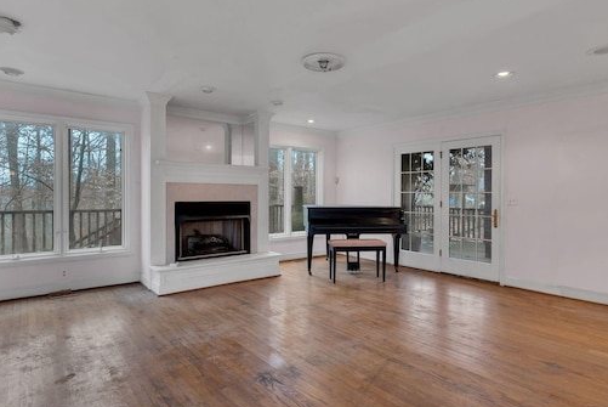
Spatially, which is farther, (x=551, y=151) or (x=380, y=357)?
(x=551, y=151)

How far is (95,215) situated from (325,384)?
4006 mm

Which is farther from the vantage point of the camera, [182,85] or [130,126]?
[130,126]

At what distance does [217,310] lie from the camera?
3964 mm

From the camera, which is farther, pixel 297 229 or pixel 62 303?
pixel 297 229

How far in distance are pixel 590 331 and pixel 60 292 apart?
5802 mm

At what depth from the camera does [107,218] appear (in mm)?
5038

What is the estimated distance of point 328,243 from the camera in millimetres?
5565

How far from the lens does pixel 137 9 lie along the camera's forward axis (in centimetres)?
246

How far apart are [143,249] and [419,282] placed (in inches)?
152

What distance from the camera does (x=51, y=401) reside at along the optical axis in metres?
2.30

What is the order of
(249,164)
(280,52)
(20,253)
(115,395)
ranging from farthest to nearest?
1. (249,164)
2. (20,253)
3. (280,52)
4. (115,395)

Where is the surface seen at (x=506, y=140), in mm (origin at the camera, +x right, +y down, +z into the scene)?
(2763, -858, 4708)

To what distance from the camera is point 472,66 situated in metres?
3.41

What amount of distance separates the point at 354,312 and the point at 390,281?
149 cm

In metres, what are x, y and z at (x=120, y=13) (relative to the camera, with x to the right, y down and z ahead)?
(-1.25, -1.30, 2.53)

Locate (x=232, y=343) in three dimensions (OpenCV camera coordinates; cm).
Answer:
(-59, 117, 310)

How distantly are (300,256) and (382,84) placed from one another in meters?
3.77

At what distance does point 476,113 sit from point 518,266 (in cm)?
220

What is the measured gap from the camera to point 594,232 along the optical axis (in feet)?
12.9

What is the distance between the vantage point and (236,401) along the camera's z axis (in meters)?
2.24

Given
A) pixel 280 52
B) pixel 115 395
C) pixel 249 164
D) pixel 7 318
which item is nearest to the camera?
pixel 115 395

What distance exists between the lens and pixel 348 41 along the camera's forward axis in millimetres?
2903
